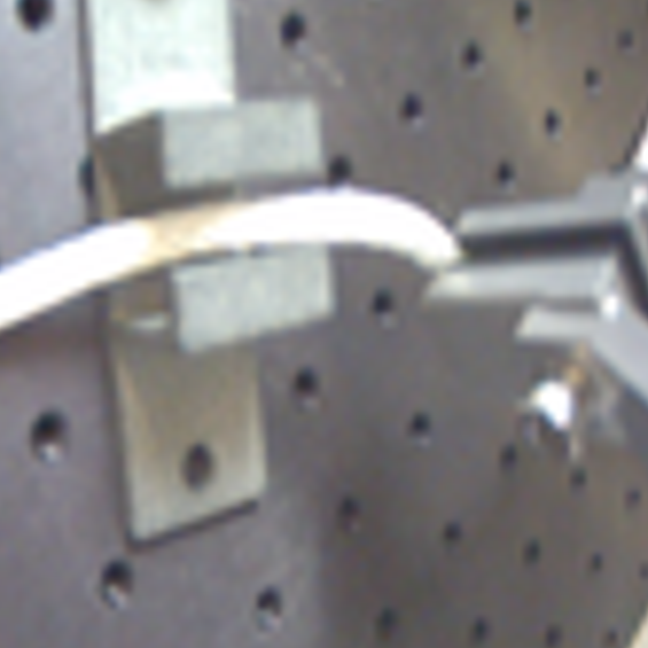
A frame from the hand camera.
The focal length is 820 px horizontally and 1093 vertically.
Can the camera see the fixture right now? Yep.
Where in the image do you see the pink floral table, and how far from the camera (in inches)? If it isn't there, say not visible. not visible
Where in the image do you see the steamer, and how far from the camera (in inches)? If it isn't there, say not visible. not visible
